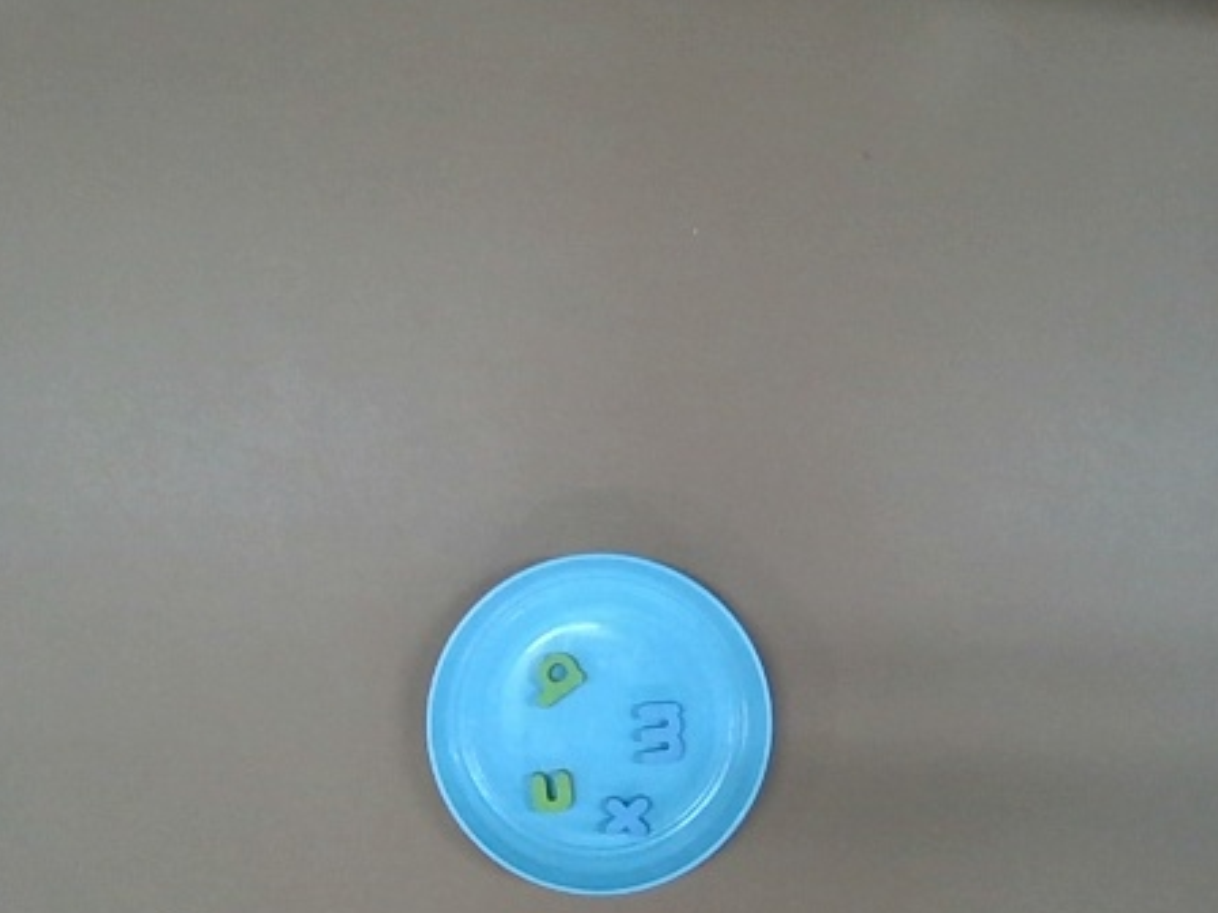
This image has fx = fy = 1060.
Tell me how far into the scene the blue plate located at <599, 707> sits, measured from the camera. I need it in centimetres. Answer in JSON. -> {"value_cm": 62.9}
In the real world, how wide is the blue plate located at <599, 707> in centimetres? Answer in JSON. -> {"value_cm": 19.9}
